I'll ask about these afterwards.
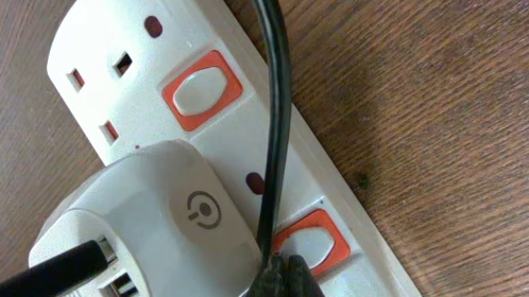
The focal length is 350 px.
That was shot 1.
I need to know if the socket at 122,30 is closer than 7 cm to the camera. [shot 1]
no
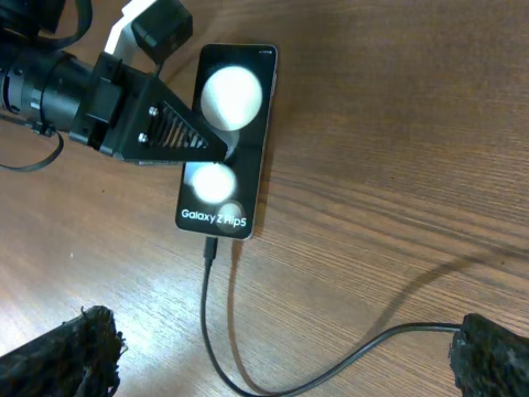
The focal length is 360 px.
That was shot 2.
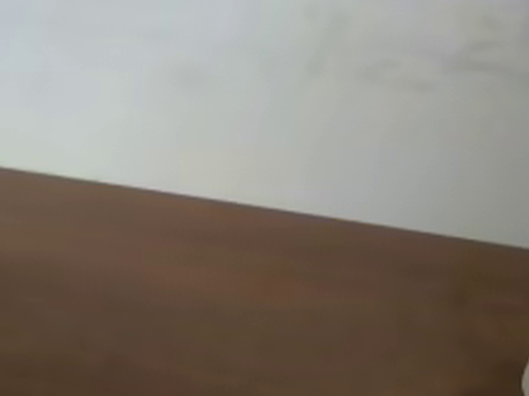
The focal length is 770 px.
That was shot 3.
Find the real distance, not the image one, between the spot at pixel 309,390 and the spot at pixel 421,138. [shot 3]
roughly 26.8 cm
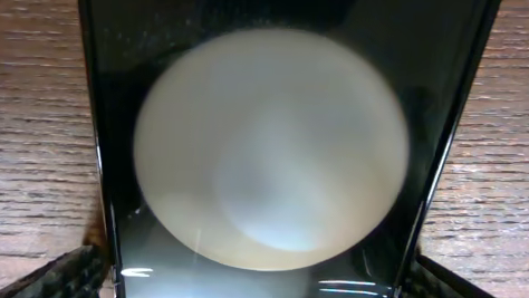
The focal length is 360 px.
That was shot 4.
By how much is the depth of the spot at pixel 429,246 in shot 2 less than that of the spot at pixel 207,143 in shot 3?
41.0 cm
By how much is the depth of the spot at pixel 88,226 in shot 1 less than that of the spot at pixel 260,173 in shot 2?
21.9 cm
